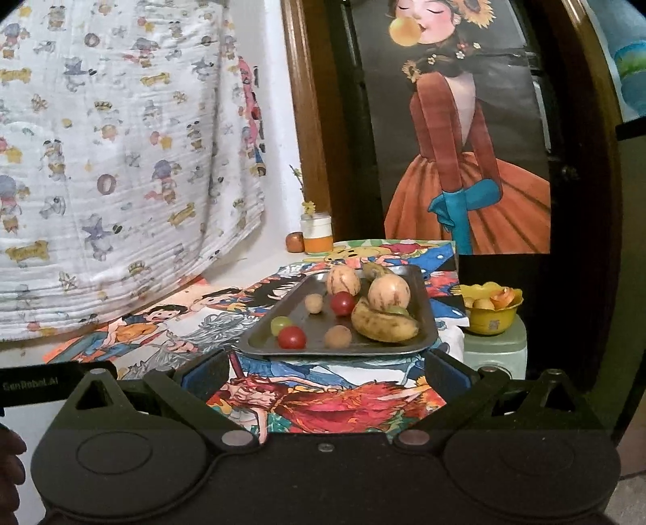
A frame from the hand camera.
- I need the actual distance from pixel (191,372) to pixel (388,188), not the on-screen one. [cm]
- 101.4 cm
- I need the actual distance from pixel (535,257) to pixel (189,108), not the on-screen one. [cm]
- 110.6 cm
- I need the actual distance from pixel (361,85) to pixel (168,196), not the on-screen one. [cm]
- 80.5 cm
